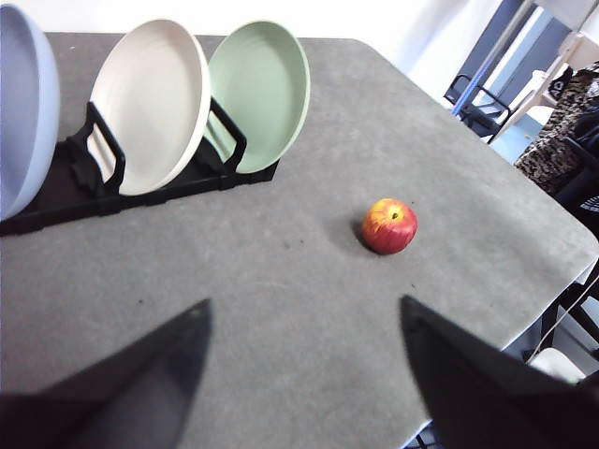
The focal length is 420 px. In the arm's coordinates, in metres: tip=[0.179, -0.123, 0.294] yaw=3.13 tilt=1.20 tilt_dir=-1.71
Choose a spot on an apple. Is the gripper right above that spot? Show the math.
Apple: at (389, 224)
Where the gripper would land: below the image
Gap right in the image ≈ 0.190 m
Gap up in the image ≈ 0.330 m
Image right, in the arm's axes = (cos(yaw), sin(yaw)) = (cos(3.13), sin(3.13)) = (-1.000, 0.012)
Image up, in the arm's axes = (-sin(yaw), cos(yaw)) = (-0.012, -1.000)
Move = gap right × image right + gap up × image up = 0.190 × (-1.000, 0.012) + 0.330 × (-0.012, -1.000) = (-0.194, -0.328) m
Goal = tip + move = (0.179, -0.123) + (-0.194, -0.328) = (-0.015, -0.451) m
Distance to move = √((-0.194)² + (-0.328)²) = 0.381 m
Lined up (within 0.02 m)? 0.381 ≥ 0.02, so no
